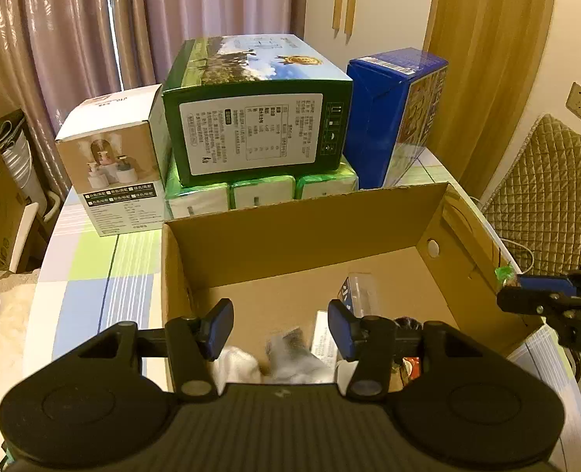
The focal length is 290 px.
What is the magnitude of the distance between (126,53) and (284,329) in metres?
1.218

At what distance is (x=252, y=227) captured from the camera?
288 mm

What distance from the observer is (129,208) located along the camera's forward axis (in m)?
0.365

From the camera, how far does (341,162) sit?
1.282 ft

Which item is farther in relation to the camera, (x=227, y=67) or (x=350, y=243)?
(x=350, y=243)

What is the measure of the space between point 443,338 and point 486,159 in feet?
3.242

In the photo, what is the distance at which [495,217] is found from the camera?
80.2cm

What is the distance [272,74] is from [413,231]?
274mm

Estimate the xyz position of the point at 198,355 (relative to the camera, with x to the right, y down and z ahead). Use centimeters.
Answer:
(-2.6, 3.3, 7.4)

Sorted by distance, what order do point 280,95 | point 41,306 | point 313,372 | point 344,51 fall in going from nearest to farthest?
point 313,372
point 280,95
point 41,306
point 344,51

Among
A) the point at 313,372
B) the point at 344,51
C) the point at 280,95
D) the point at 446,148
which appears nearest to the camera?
the point at 313,372

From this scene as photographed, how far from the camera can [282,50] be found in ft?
1.123

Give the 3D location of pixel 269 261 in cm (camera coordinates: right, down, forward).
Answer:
(-2.4, 2.9, 34.0)

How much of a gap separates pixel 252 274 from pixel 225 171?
12.8cm

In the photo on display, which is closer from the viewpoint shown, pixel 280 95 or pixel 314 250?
pixel 280 95

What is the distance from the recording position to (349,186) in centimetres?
38.1

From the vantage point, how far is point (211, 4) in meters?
0.857

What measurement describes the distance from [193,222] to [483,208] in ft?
3.206

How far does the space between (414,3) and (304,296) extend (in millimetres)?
640

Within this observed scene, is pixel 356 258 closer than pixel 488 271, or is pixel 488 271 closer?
pixel 488 271

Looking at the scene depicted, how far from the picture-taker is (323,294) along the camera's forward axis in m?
0.360

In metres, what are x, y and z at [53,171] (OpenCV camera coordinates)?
(-1.217, -0.335, 1.103)

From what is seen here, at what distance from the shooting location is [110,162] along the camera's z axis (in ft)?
0.991
